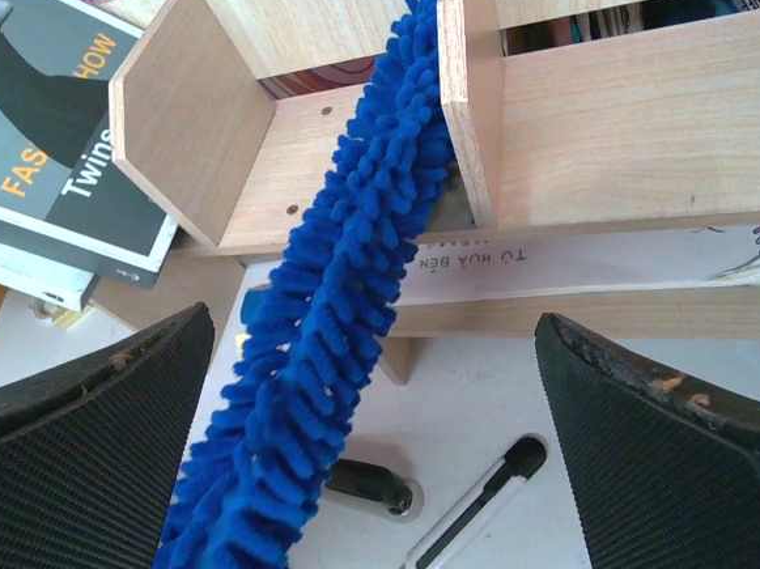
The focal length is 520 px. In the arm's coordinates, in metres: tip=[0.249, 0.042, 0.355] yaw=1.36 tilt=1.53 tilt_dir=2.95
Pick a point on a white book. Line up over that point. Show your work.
White book: at (47, 280)
Spot straight below the gripper: (525, 531)
Error right in the picture ≈ -0.244 m
Error up in the picture ≈ 0.108 m
Picture right, in the arm's axes = (cos(yaw), sin(yaw)) = (cos(1.36), sin(1.36)) = (0.209, 0.978)
Picture up, in the arm's axes = (-sin(yaw), cos(yaw)) = (-0.978, 0.209)
Move = error right × picture right + error up × picture up = -0.244 × (0.209, 0.978) + 0.108 × (-0.978, 0.209) = (-0.157, -0.216) m
New position = tip + move = (0.249, 0.042) + (-0.157, -0.216) = (0.092, -0.174) m
Length of the move = √((-0.157)² + (-0.216)²) = 0.267 m
Already lined up (within 0.02 m)? 0.267 ≥ 0.02, so no
